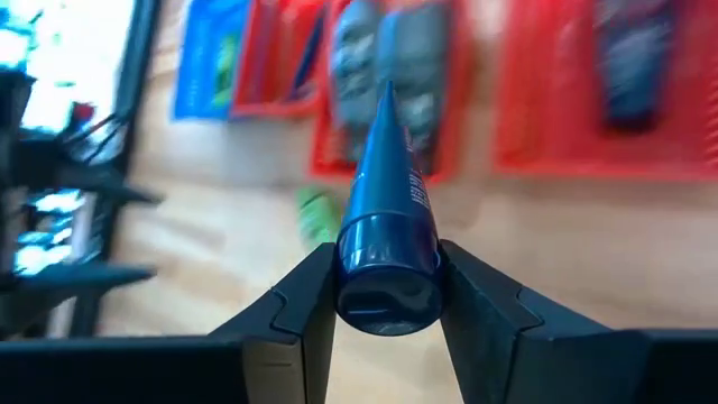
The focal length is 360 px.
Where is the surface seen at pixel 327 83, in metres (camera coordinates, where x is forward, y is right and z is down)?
(0.286, -0.024, -0.093)

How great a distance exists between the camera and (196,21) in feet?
1.438

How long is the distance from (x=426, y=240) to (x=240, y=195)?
1.190 ft

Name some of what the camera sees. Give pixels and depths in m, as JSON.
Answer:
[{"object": "dark blue tube", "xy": [387, 219], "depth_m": 0.094}]

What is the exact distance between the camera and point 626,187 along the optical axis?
21.5 cm

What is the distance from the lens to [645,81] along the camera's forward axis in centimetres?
19.4

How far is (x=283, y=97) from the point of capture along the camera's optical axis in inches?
15.23

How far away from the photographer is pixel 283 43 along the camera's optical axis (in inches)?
15.37

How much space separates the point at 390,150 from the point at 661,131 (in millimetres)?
187

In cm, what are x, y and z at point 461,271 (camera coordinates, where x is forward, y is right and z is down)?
(8.4, 2.4, 1.6)

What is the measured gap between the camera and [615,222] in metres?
0.215

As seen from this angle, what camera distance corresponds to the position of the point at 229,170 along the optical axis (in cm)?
43.9

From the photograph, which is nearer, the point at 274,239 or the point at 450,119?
the point at 450,119

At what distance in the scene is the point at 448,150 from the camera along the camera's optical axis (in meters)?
0.243

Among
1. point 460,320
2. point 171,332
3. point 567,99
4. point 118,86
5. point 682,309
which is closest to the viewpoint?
point 460,320

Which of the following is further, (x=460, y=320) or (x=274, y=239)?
(x=274, y=239)

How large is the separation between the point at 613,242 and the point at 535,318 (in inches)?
7.64

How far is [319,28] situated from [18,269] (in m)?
0.311
